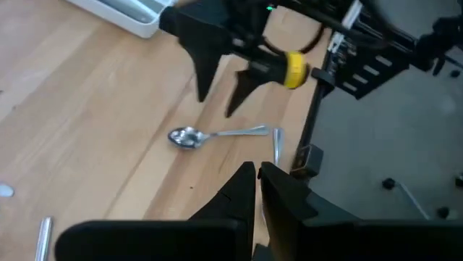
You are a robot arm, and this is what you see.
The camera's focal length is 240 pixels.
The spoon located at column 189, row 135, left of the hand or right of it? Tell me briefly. Left, I think.
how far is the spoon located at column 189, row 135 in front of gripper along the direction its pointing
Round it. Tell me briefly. Still 25 cm.
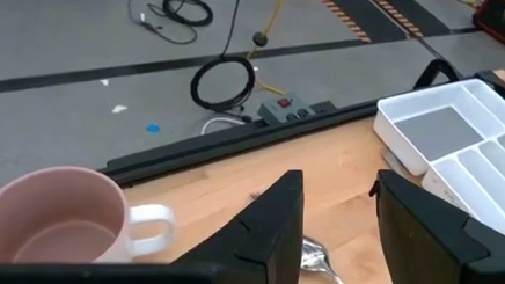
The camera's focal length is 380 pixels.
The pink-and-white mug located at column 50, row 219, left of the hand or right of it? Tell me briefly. Left, I think.
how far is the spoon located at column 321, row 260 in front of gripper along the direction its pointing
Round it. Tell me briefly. Still 23 cm.
